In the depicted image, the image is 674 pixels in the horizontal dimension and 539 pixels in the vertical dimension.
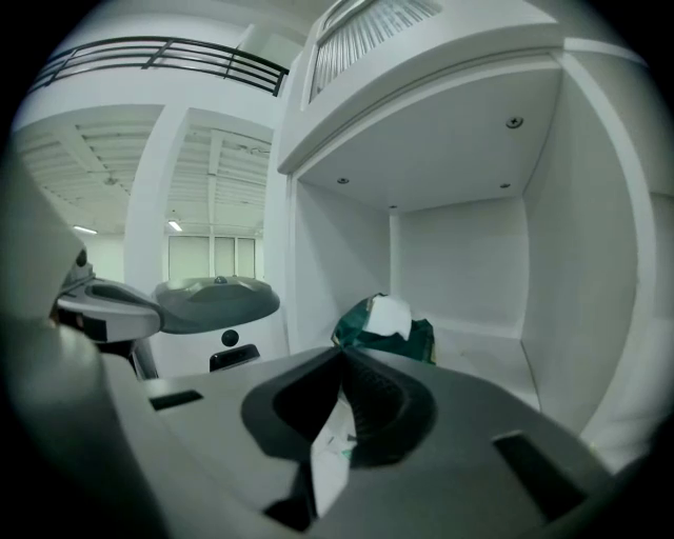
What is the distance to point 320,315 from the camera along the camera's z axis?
0.208 meters

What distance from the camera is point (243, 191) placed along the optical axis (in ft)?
8.007

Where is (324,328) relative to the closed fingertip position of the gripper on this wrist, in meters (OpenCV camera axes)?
(-0.016, 0.032, 0.107)

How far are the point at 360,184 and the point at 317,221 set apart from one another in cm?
7.7

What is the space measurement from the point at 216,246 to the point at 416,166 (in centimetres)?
586.3

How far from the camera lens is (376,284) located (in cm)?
29.9

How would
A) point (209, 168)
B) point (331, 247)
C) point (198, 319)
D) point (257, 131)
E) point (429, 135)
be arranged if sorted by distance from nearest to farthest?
point (429, 135) → point (331, 247) → point (198, 319) → point (257, 131) → point (209, 168)

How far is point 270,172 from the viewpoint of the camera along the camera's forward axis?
109.5 cm

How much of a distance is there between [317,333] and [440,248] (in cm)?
26.3

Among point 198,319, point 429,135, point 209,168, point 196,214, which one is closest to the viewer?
point 429,135

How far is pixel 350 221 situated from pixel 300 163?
111 millimetres

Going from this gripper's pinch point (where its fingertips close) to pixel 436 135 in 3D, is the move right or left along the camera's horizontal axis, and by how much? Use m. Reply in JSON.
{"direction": "right", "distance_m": 0.087}

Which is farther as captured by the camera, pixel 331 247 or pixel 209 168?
pixel 209 168

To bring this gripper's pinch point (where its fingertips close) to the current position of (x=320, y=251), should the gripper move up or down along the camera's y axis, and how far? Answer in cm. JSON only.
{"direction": "up", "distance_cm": 7.6}

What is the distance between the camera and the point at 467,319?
0.236 meters

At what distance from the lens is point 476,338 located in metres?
0.217

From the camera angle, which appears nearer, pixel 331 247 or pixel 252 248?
pixel 331 247

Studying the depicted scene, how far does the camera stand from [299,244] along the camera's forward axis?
18.6 centimetres

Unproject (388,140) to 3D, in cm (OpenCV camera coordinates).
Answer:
(4.1, -11.1, 11.3)

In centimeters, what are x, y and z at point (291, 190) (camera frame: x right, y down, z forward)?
(-6.4, -10.1, 18.7)

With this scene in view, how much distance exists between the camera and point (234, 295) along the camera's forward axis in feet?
1.457

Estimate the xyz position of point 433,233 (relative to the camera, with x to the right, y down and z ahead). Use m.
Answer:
(0.179, -0.068, 0.280)

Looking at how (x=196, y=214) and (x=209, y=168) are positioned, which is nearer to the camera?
(x=209, y=168)

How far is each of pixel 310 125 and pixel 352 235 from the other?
0.159 metres

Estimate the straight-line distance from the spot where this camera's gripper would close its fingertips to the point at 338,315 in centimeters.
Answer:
12.6

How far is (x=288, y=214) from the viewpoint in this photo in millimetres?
192

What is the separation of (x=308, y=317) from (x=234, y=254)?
573.1cm
